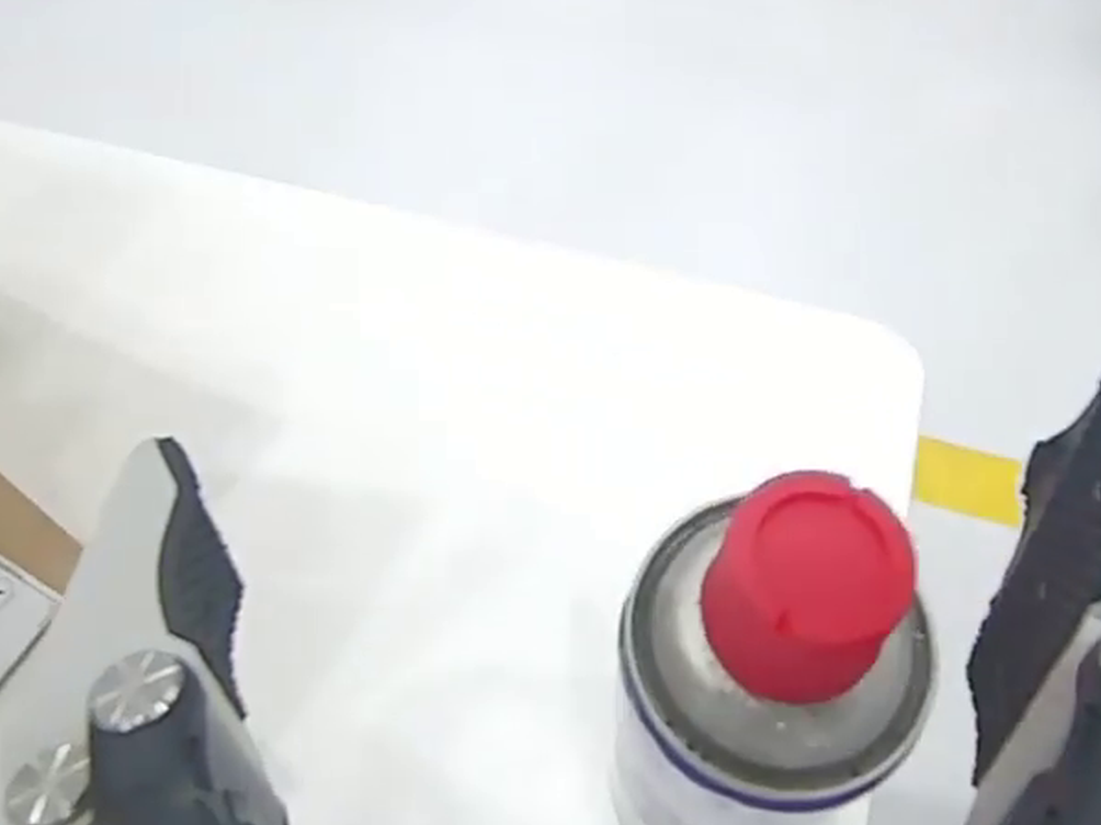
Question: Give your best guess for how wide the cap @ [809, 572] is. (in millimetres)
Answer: 30 millimetres

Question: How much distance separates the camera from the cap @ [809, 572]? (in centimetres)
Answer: 14.0 centimetres

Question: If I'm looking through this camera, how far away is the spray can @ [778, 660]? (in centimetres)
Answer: 14.4 centimetres

